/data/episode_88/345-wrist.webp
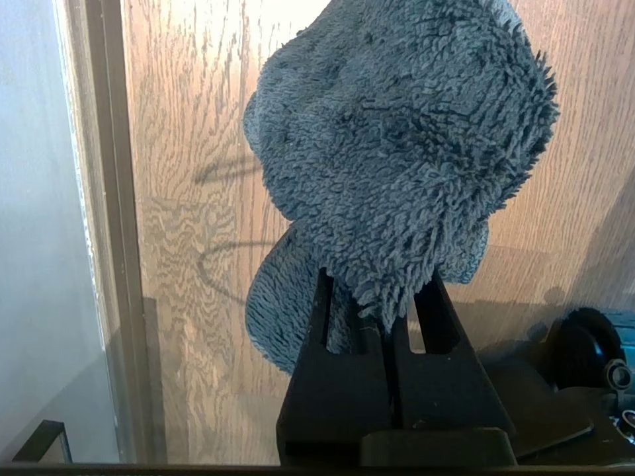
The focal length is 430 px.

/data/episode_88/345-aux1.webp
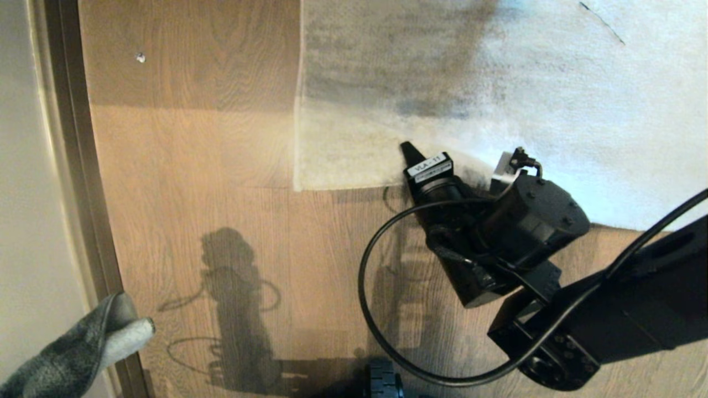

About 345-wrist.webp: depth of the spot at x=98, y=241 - 47cm
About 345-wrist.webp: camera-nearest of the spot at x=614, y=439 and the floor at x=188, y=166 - The spot at x=614, y=439
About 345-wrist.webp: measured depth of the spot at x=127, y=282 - 54cm
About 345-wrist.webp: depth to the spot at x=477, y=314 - 57cm
